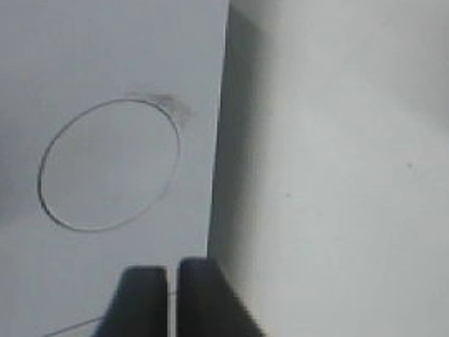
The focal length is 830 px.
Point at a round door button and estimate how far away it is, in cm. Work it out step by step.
Position in the image: (106, 165)
Edge pixels: (54, 220), (164, 110)
Apparent size = sqrt((164 - 54)^2 + (220 - 110)^2) = 156 px
Physical size: about 3.6 cm
Distance = focal length * physical size / apparent size = 830 * 3.6 / 156 = 19.2 cm
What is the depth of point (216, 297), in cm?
10.6
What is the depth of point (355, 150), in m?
0.178
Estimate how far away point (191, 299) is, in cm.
10.5
